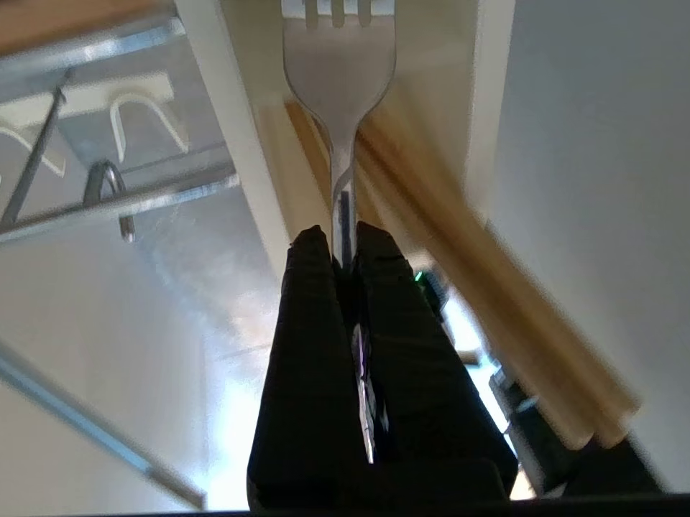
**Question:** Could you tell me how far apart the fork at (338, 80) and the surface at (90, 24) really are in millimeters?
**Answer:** Approximately 60 mm

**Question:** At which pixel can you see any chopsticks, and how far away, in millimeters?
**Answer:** (461, 282), 160 mm

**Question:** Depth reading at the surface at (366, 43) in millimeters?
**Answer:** Approximately 116 mm

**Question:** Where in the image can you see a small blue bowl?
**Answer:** There isn't a small blue bowl in this view.

